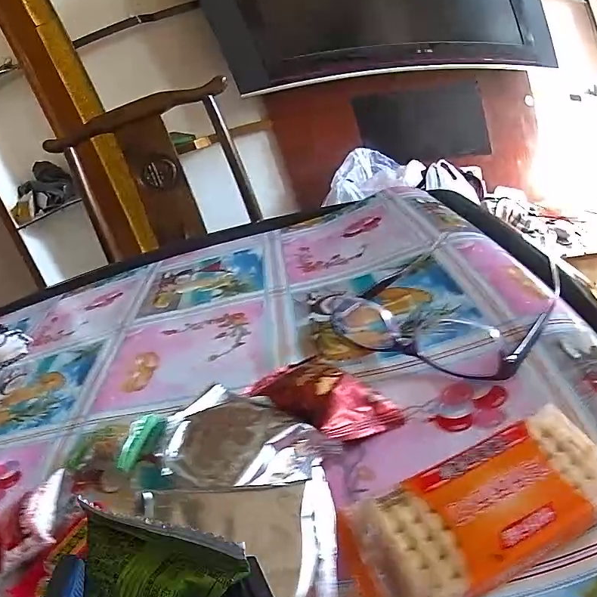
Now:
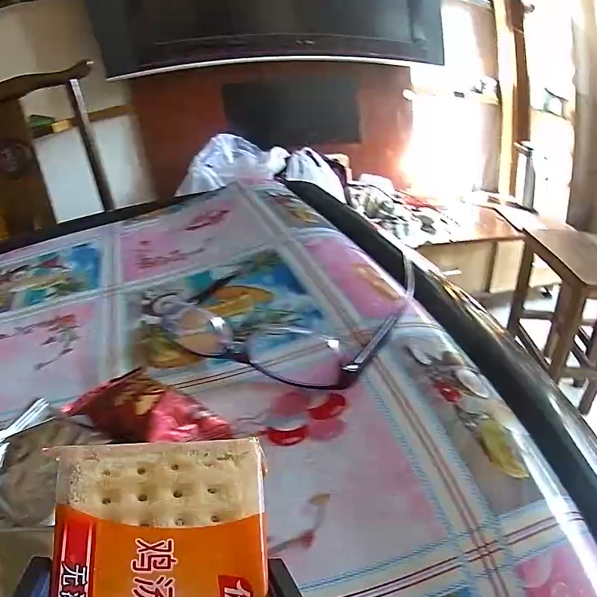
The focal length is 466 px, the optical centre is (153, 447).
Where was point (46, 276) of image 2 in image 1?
[211, 279]
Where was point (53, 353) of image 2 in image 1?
[225, 346]
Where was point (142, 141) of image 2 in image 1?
[281, 156]
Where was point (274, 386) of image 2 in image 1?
[441, 378]
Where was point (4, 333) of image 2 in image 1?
[173, 329]
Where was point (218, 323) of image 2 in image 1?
[388, 317]
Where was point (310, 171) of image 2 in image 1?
[448, 184]
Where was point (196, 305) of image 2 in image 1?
[365, 302]
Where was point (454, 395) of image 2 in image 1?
out of view
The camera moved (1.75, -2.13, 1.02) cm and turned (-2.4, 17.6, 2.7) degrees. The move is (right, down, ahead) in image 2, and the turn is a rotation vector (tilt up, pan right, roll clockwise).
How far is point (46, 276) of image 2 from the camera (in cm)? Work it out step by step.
Match in image 1: (211, 279)
Lens distortion: too large to triangulate
Depth ≈ 42.7 cm
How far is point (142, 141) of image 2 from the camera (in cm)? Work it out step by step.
Match in image 1: (281, 156)
Lens distortion: too large to triangulate
Depth ≈ 127.7 cm
